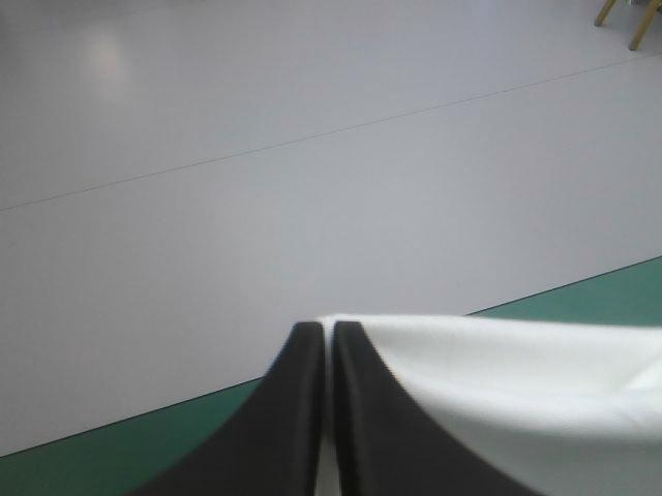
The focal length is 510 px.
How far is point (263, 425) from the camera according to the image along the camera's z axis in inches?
2.95

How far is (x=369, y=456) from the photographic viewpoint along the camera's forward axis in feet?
0.221

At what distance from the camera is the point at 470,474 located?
0.062m

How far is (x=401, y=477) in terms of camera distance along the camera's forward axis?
0.061 metres

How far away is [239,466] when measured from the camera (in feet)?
0.209

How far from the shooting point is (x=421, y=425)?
0.076 metres
